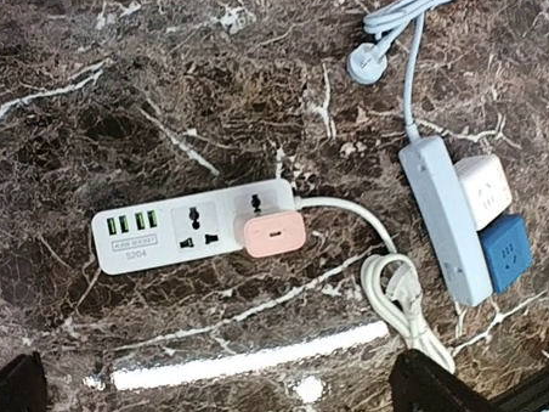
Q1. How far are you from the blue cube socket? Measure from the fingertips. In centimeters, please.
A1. approx. 36.8 centimeters

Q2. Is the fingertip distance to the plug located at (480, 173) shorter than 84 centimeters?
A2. yes

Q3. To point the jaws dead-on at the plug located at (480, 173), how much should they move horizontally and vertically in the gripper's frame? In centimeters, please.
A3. 24.4 centimeters right, 5.8 centimeters down

